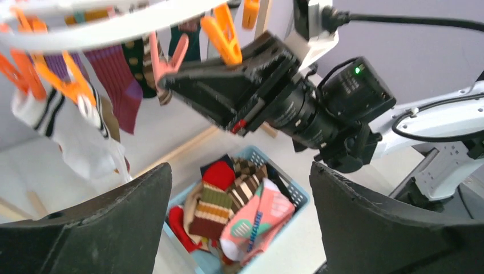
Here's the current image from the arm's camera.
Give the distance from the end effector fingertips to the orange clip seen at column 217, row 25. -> About 12.3 centimeters
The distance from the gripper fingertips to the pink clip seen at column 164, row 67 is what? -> About 13.0 centimeters
